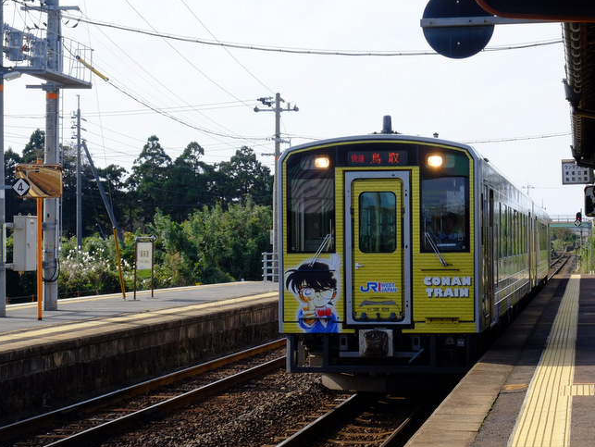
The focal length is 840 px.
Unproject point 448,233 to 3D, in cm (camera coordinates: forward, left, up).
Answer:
(924, -166, -11)

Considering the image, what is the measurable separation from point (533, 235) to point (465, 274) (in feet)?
39.7

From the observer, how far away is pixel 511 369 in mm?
9122

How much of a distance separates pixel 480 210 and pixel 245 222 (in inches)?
1396

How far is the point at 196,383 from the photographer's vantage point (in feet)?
39.7

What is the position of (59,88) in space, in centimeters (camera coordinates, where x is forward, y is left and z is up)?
(1669, 472, 268)

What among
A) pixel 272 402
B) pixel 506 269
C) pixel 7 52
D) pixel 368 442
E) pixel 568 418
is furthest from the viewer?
pixel 7 52

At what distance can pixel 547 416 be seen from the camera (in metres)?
6.21

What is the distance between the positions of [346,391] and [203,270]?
97.2 ft

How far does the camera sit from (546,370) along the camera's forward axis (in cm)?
874

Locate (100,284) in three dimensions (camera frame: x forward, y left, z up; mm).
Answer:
(31911, 7477, -2317)

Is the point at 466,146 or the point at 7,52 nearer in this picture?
the point at 466,146

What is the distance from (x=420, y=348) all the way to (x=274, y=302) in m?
10.3

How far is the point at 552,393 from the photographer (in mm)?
7235

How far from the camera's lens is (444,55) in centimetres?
586

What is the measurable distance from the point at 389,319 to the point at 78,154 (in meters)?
39.0

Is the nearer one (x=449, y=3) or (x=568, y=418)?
(x=449, y=3)

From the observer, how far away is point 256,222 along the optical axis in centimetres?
4481

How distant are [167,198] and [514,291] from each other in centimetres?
5868

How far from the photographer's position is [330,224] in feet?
30.6

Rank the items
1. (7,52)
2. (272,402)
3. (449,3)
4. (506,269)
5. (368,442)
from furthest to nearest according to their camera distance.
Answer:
(7,52) > (506,269) > (272,402) > (368,442) > (449,3)

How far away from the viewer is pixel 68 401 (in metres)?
10.8
